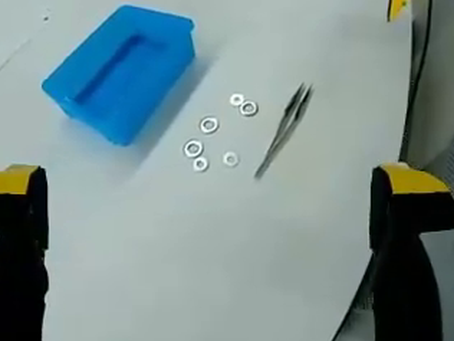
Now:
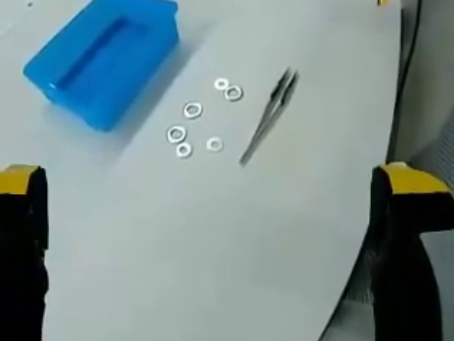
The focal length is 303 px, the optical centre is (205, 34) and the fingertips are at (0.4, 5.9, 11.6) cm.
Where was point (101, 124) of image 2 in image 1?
[119, 138]
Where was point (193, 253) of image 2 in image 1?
[208, 263]
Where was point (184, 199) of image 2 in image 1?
[200, 211]
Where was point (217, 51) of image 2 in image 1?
[232, 67]
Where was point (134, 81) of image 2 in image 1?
[151, 97]
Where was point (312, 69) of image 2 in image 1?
[325, 85]
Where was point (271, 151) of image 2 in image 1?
[285, 164]
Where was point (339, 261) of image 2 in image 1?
[347, 267]
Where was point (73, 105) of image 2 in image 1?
[91, 120]
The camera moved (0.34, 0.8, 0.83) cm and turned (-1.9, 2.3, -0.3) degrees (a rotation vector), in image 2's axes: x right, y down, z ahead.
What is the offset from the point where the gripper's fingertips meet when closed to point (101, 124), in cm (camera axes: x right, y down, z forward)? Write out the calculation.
Same point in image 1: (119, 138)
Lens distortion: too large to triangulate
Depth by eye ≈ 28.1 cm
Right of the camera ≈ -10.5 cm
Down from the camera ≈ 9.0 cm
Offset = (right, down, depth) − fingertips = (-10.5, 9.0, 28.1) − (0.4, 5.9, 11.6) = (-10.9, 3.1, 16.5) cm
Would the fingertips close on that exact spot? no
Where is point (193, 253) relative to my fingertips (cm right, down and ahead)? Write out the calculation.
Same point in image 1: (208, 263)
Lens distortion: too large to triangulate
Depth by eye ≈ 19.8 cm
Right of the camera ≈ -1.0 cm
Down from the camera ≈ 17.7 cm
Offset = (right, down, depth) − fingertips = (-1.0, 17.7, 19.8) − (0.4, 5.9, 11.6) = (-1.4, 11.8, 8.2) cm
Would the fingertips close on that exact spot? no
